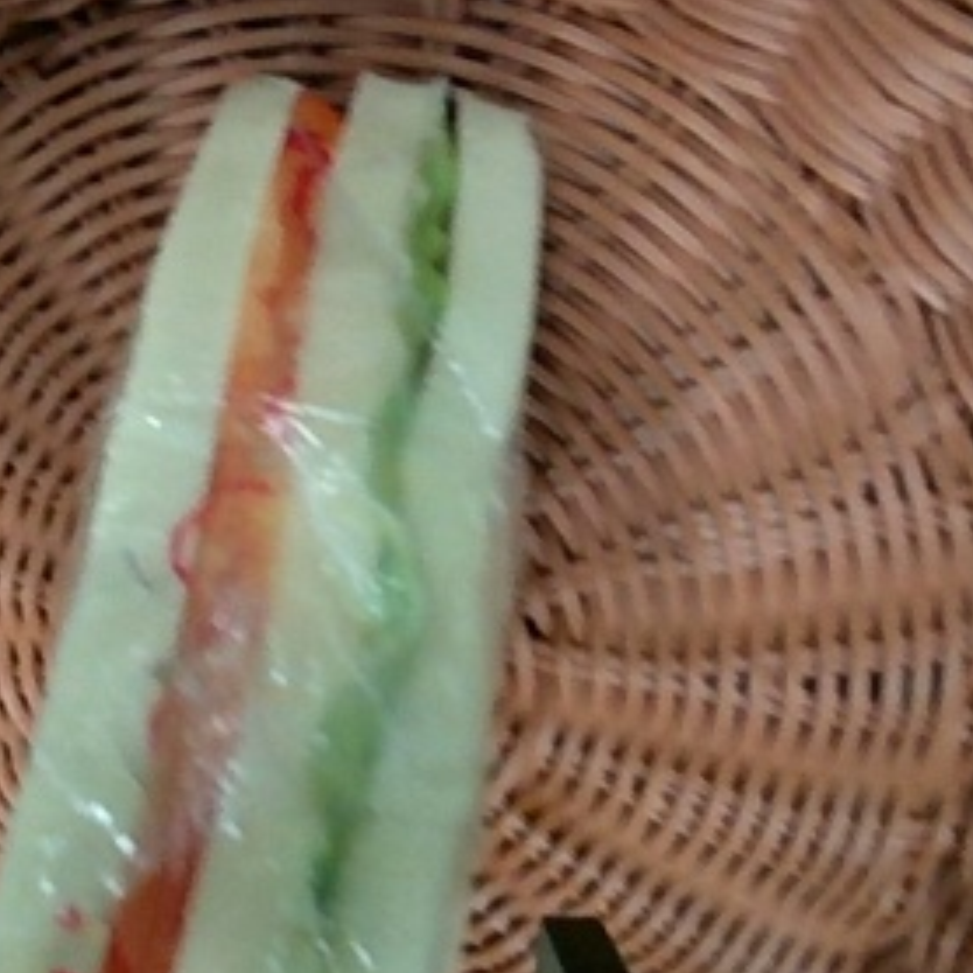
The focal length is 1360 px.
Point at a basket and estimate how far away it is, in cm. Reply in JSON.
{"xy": [887, 239], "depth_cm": 18.9}
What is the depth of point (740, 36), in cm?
18.2
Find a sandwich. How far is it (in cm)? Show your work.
Pixel: (295, 659)
Endpoints: (63, 620), (491, 711)
Size in the image = sqrt((491 - 63)**2 + (711 - 620)**2) = 438 px
Physical size ~ 4.7 cm
Depth = focal length * physical size / size in the image = 1360 * 4.7 / 438 = 14.6 cm
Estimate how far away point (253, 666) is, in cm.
14.1
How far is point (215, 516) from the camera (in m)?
0.15
